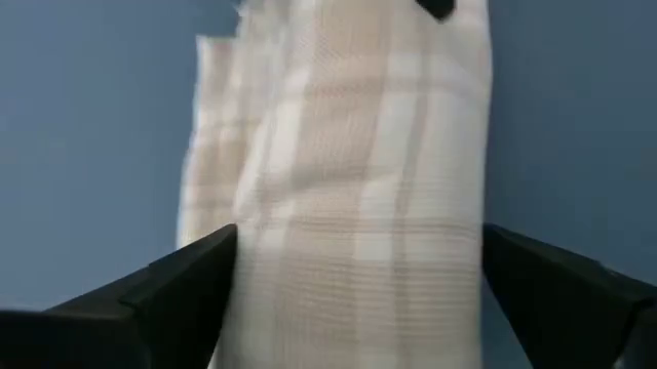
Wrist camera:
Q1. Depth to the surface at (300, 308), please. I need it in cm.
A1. 8.8

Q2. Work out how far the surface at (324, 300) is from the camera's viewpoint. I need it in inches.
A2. 3.4

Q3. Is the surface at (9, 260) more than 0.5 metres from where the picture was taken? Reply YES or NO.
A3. NO

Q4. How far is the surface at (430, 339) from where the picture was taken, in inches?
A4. 3.4

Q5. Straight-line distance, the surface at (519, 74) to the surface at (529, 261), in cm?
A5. 9.5

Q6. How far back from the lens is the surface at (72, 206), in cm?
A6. 22.8

